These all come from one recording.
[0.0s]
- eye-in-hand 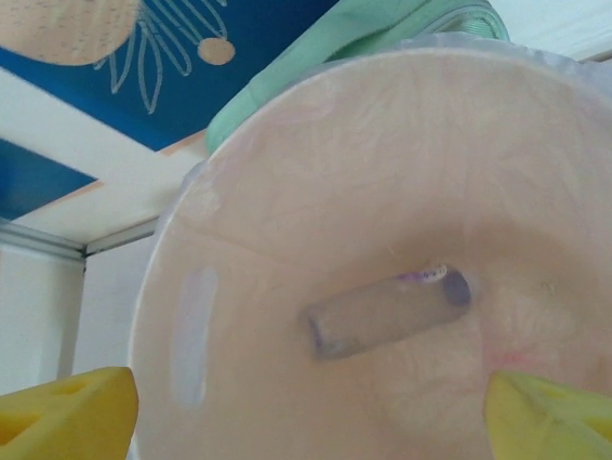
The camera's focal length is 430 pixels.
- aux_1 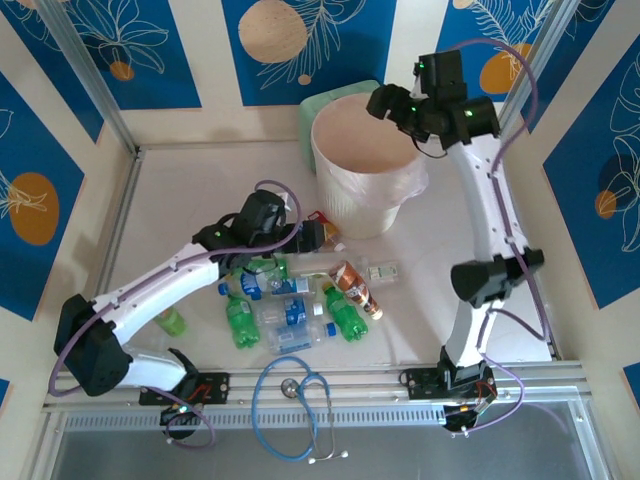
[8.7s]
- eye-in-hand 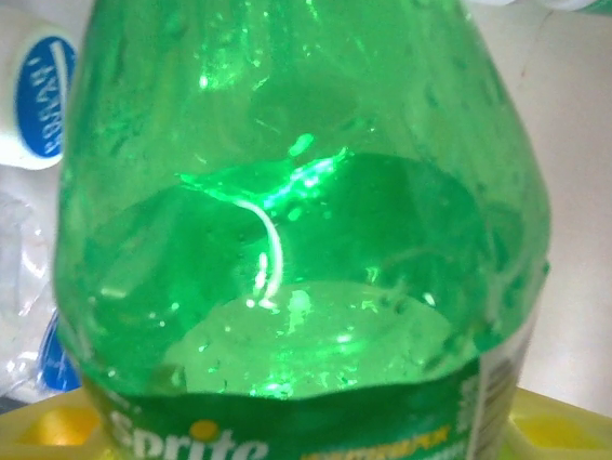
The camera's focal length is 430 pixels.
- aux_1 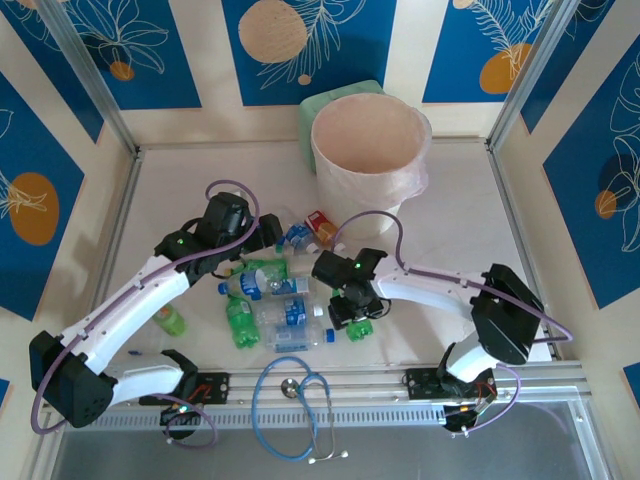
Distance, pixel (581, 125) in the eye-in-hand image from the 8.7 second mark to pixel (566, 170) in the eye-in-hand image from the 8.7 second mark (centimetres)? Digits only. 1.3
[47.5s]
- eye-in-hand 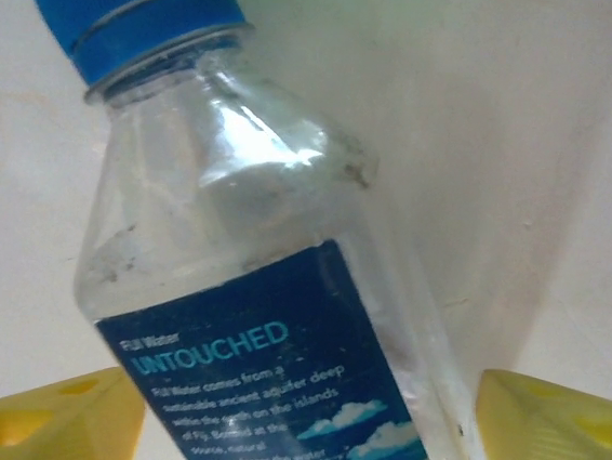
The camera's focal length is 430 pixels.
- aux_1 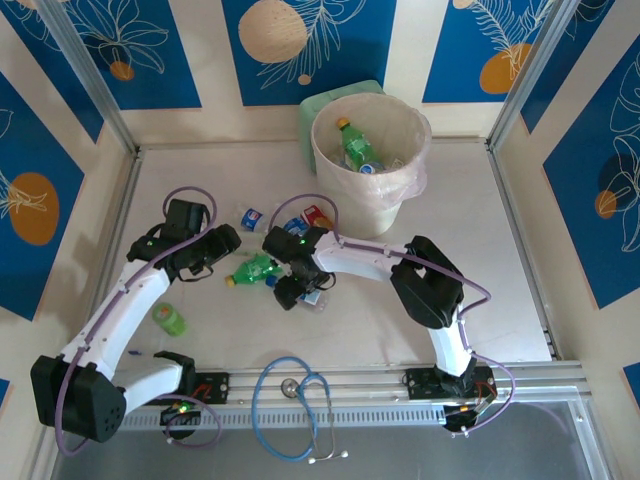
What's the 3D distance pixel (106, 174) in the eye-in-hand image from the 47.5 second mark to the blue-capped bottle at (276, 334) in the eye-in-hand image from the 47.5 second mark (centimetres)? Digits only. 7.1
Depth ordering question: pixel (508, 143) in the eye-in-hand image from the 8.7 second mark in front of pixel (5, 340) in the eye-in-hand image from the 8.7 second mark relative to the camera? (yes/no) yes
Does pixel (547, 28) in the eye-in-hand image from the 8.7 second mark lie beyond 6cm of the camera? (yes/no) yes
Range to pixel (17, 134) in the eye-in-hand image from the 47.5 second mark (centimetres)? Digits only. 11.0
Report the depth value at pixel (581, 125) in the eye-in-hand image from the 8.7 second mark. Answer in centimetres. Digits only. 11.6
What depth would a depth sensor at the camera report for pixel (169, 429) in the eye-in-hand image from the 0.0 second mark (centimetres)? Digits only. 23.2
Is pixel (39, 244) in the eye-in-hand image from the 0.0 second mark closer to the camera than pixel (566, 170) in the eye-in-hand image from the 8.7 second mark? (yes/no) no
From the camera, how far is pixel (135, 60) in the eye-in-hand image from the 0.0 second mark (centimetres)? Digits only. 42.1
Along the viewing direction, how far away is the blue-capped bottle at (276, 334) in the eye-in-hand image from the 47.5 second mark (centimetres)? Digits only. 6.5
